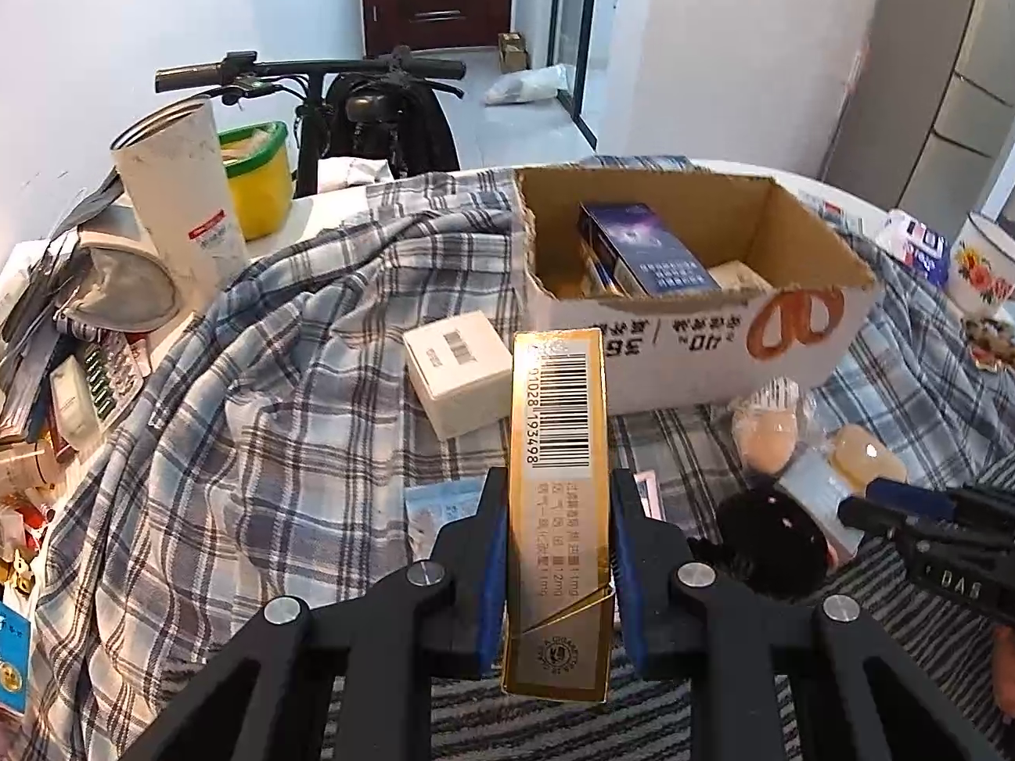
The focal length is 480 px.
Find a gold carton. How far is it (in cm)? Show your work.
Location: (558, 511)
Edge pixels: (509, 513), (610, 516)
Apparent span = √((610 − 509)² + (516 − 513)²) = 101 px
Actual span ≈ 2.2 cm
Depth = focal length × actual span ÷ apparent span = 480 × 2.2 ÷ 101 = 10.5 cm
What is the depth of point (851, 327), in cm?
26.8
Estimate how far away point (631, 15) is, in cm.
129.3
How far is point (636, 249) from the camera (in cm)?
27.9
